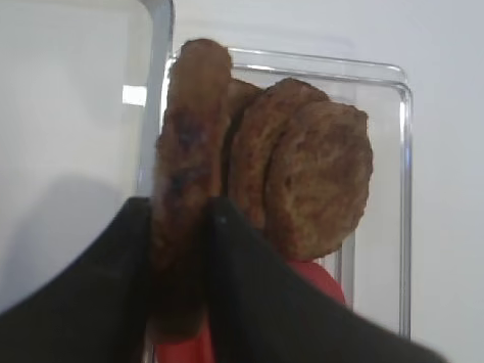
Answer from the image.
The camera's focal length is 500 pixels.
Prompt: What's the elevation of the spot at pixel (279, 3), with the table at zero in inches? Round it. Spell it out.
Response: zero inches

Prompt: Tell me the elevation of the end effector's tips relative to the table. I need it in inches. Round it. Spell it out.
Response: seven inches

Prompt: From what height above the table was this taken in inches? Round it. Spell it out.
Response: twelve inches

